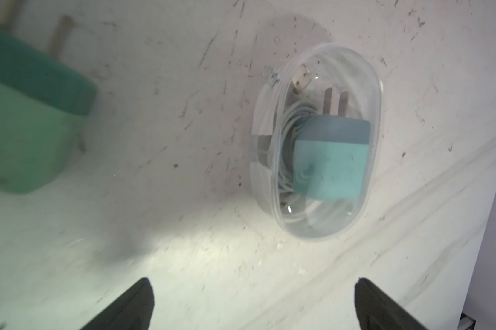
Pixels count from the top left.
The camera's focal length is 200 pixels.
<question>How much up or down, in tool terms, separates the jaws' aim from the blue charger at 331,167?</question>
<answer>41 mm up.</answer>
<question>left or right for the green charger at 21,123</question>
<answer>Left.</answer>
<question>Is it a move to the right to line the TCP up with the blue charger at 331,167?</question>
<answer>Yep.</answer>
